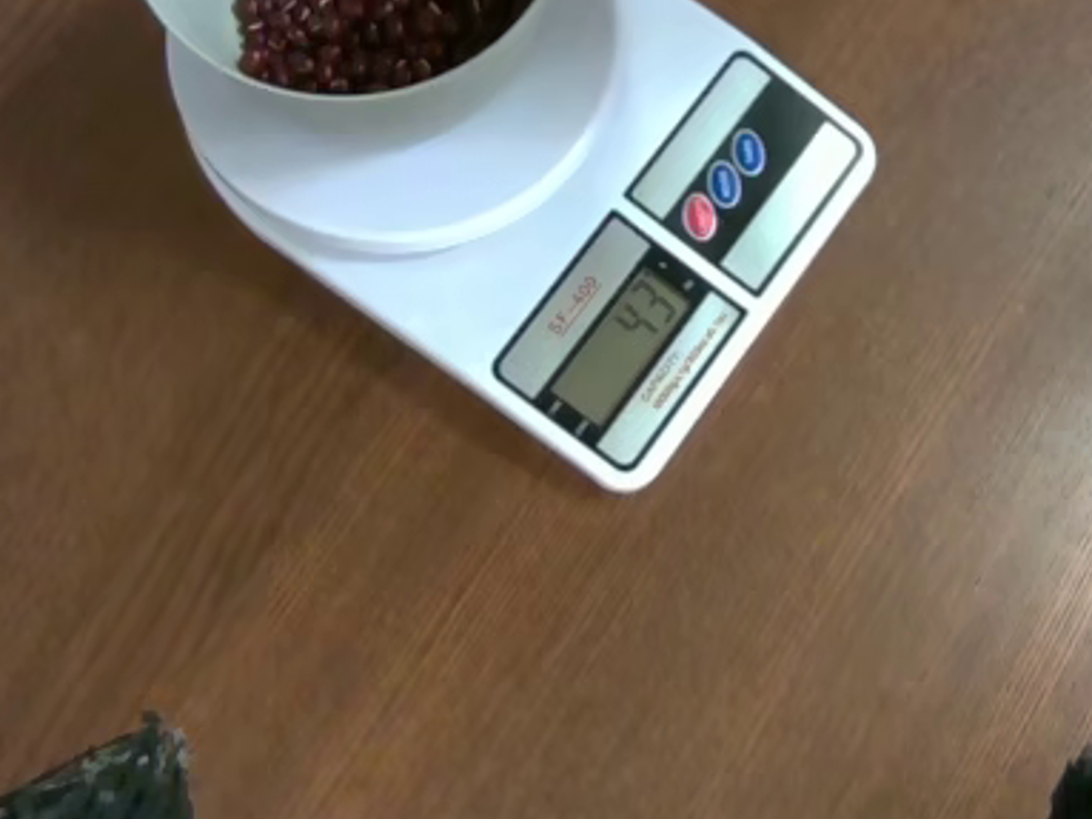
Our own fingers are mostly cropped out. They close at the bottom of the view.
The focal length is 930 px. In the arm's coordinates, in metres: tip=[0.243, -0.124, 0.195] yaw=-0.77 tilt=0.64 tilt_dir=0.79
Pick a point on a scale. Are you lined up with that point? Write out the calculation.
Scale: pixel (571, 238)
Where the gripper would land if it went straight down: (622, 693)
Gap right in the picture ≈ -0.018 m
Gap up in the picture ≈ 0.144 m
Picture right, in the arm's axes = (cos(yaw), sin(yaw)) = (cos(-0.77), sin(-0.77)) = (0.718, -0.696)
Picture up, in the arm's axes = (-sin(yaw), cos(yaw)) = (0.696, 0.718)
Move = gap right · picture right + gap up · picture up = -0.018 · (0.718, -0.696) + 0.144 · (0.696, 0.718) = (0.087, 0.116) m
Goal = tip + move = (0.243, -0.124) + (0.087, 0.116) = (0.330, -0.008) m
Length of the move = √(0.087² + 0.116²) = 0.145 m
Lined up (within 0.02 m)? 0.145 ≥ 0.02, so no
